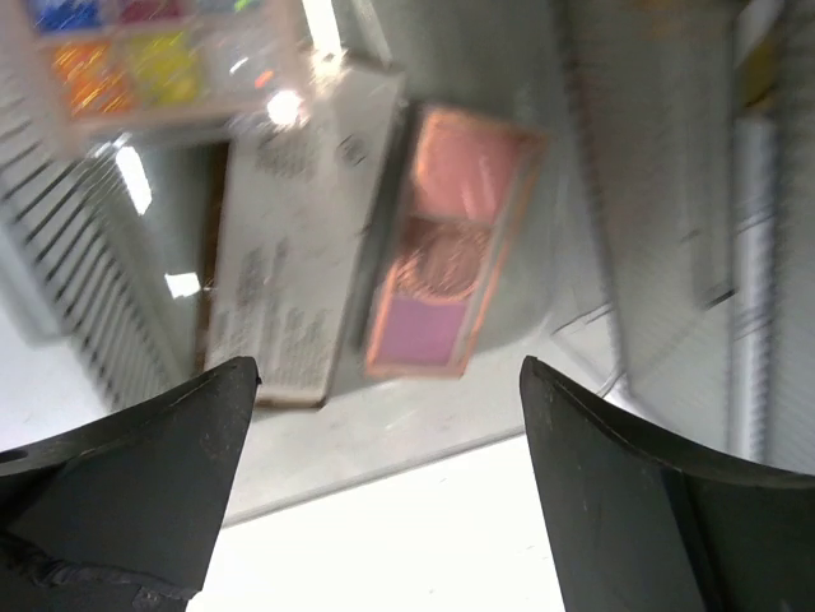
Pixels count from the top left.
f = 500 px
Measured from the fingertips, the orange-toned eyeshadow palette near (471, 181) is 7 cm away.
